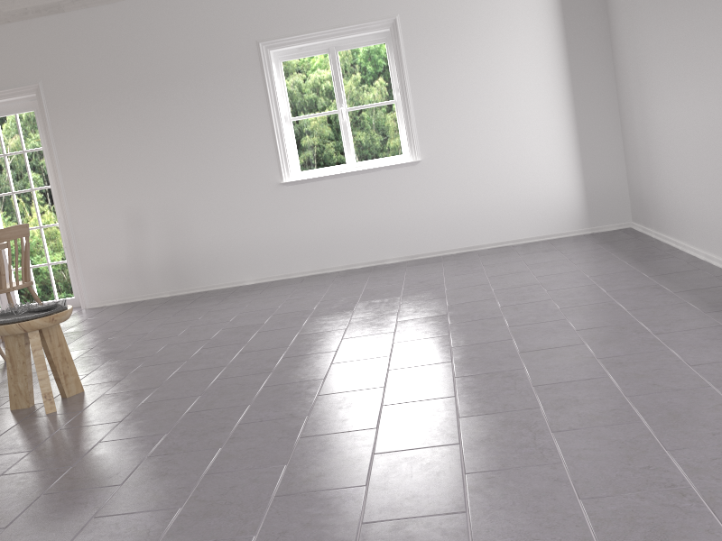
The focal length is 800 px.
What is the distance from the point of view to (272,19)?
6837mm

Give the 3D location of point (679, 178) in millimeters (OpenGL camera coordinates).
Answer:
(2122, 618, -5350)

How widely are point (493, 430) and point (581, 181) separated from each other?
4.48 m

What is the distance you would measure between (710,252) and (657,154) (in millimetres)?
1102

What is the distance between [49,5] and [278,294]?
3.26 metres

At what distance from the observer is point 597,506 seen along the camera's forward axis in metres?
2.15

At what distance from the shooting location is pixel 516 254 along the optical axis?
253 inches

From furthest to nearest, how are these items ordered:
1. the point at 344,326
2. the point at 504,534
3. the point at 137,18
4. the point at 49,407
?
1. the point at 137,18
2. the point at 344,326
3. the point at 49,407
4. the point at 504,534

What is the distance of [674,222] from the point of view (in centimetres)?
561

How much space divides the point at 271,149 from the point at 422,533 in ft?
17.3

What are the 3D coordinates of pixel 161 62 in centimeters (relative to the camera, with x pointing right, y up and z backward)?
(-175, 183, -698)

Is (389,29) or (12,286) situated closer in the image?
(12,286)

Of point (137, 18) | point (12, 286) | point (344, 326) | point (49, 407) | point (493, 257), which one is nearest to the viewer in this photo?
point (49, 407)

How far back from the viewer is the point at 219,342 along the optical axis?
4993 millimetres

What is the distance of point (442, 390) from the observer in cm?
333

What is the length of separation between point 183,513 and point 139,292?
16.6 ft

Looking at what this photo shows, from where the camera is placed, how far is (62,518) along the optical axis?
2653 millimetres

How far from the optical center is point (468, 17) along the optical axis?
6698 mm

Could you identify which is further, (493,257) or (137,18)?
(137,18)

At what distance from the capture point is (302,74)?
710cm

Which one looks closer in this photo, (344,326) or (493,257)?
(344,326)

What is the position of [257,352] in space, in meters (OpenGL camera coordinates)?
(-0.59, -0.46, -4.56)

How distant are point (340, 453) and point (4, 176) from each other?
5914mm
